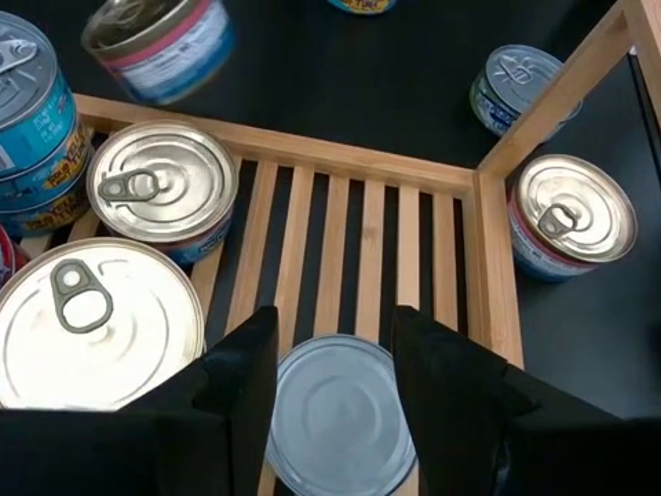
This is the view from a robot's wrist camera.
Operator: depth from camera for the flat round silver-lidded tin located at (340,411)
Reply in plain English.
Robot: About 22.4 cm from the camera.
Operator: Which lies at the greater depth: the slatted wooden shelf located at (335,219) or the spot at pixel (464,124)? Reply in plain English.
Robot: The spot at pixel (464,124), I'd say.
Operator: Need depth of the spot at pixel (295,382) from the camera. Reply in plain English.
Robot: I'd estimate 22.5 cm.
Operator: Which of the spot at pixel (536,22) or the spot at pixel (36,328) is the shorter distance from the camera? Reply in plain English.
Robot: It looks like the spot at pixel (36,328) is nearer.
Operator: Is the spot at pixel (282,117) more than 70 cm from where the picture was taken? Yes or no?
Robot: no
